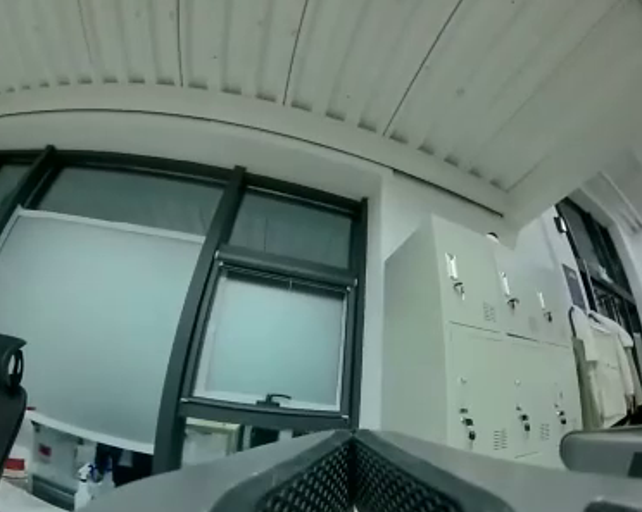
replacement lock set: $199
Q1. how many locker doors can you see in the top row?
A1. there are three locker doors in the top row.

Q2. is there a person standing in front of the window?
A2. no, nobody's there

Q3. Tell me the distance from the viewpoint to pixel <354, 287>. In m, please. A rough figure will do. Tell me briefly.
A3. Pixel <354, 287> is at a depth of 1.6 metres.

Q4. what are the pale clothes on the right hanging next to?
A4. the metal lockers

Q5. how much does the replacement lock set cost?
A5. the replacement lock set costs $199.

